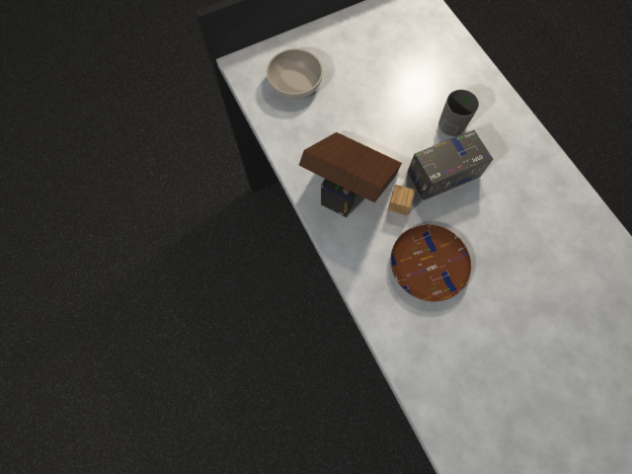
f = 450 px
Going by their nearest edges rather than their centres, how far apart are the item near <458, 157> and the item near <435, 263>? approx. 2.4 inches
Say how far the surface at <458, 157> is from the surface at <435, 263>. approx. 8.5 inches
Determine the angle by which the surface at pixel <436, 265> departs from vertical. approx. 90 deg
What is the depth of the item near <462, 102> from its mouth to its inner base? approx. 3.0 inches
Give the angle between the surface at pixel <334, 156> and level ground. approx. 42 deg
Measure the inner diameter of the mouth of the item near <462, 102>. approx. 2.5 inches
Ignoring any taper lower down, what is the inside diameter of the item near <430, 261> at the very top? approx. 6.1 inches
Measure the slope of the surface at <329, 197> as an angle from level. approx. 90 deg
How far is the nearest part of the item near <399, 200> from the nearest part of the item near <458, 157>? approx. 0.8 inches
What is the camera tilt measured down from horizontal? approx. 70 deg
